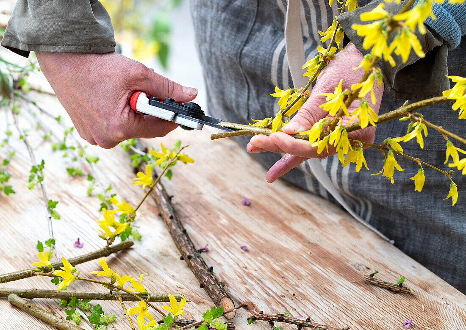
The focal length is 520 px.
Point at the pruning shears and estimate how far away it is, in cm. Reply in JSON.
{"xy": [174, 112], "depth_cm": 49.5}
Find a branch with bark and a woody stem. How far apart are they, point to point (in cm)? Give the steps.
Branch with bark: pixel (189, 247), depth: about 54.4 cm
Woody stem: pixel (158, 178), depth: about 54.0 cm
Offset in the image plane: about 7.9 cm
Depth offset = 54.4 - 54.0 = 0.4 cm
Straight-line distance = sqrt(offset in the image plane^2 + depth offset^2) = sqrt(7.9^2 + 0.4^2) = 7.9 cm
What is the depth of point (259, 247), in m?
0.568
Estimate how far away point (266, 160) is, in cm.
72.6
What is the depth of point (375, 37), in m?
0.318
